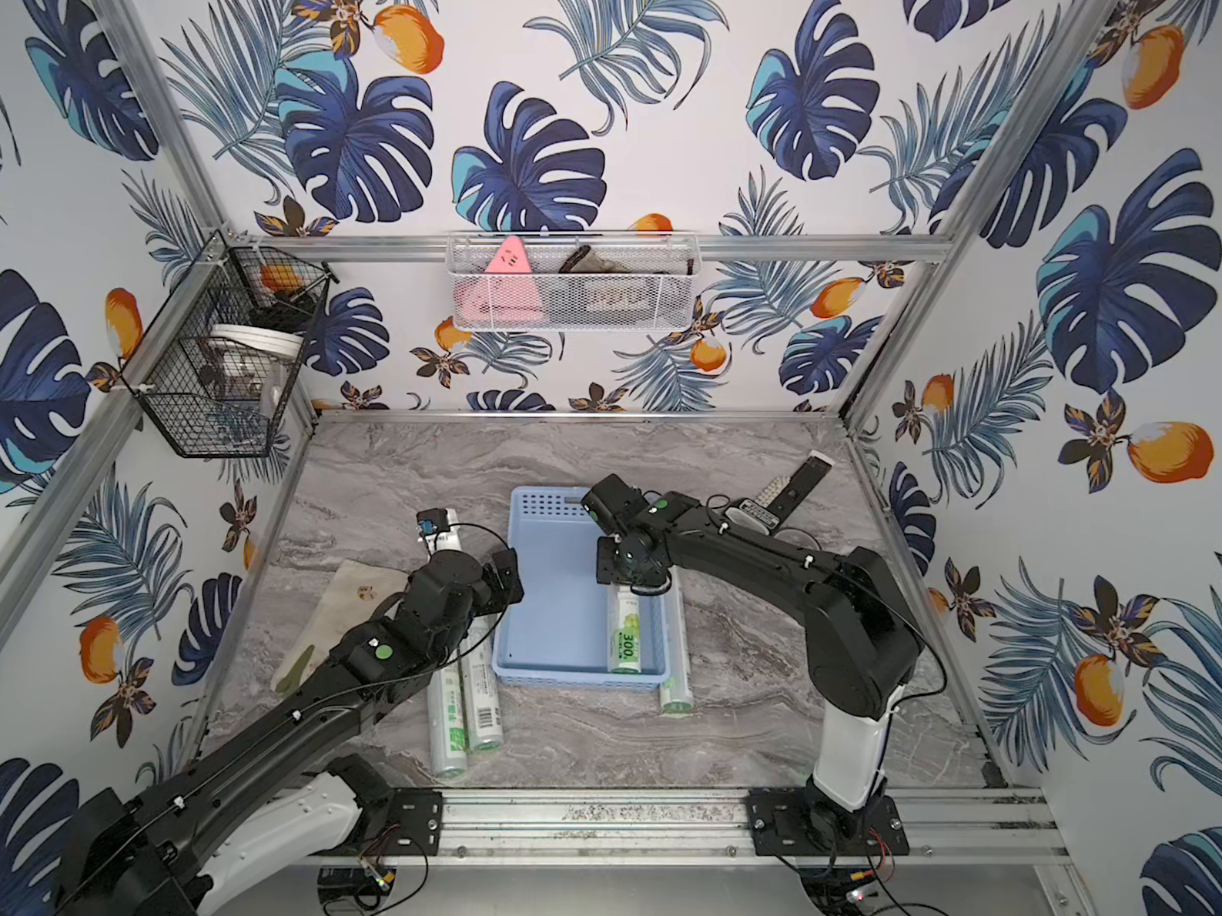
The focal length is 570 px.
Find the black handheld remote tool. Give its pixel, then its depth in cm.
(781, 495), 109.6 cm
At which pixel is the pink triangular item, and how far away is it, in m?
(499, 294), 0.885 m
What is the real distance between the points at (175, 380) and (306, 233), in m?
0.34
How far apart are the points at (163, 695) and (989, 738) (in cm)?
121.2
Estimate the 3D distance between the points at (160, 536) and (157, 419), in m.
0.18
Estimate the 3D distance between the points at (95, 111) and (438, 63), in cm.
42.4
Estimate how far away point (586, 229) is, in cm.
96.0
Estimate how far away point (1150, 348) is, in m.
0.65
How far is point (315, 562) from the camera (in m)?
1.01
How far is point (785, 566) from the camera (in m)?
0.55
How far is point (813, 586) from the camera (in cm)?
51.6
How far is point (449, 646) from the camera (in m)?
0.61
